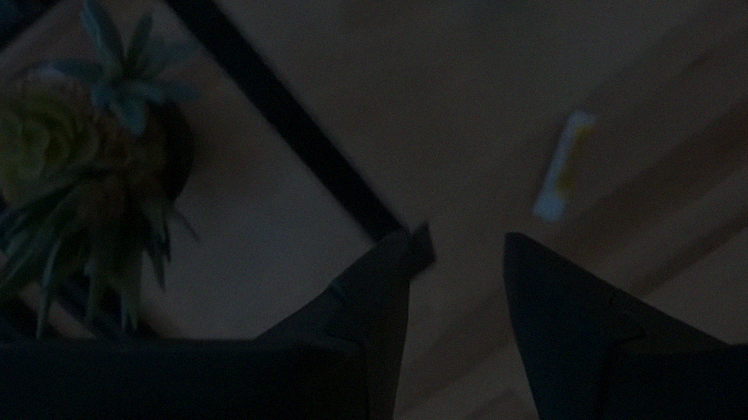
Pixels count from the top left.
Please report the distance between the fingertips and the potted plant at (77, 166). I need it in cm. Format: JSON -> {"estimate_cm": 20}
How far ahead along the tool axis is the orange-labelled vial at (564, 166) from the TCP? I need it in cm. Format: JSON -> {"estimate_cm": 20}
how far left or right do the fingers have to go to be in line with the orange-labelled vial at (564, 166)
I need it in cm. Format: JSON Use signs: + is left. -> {"left_cm": -9}
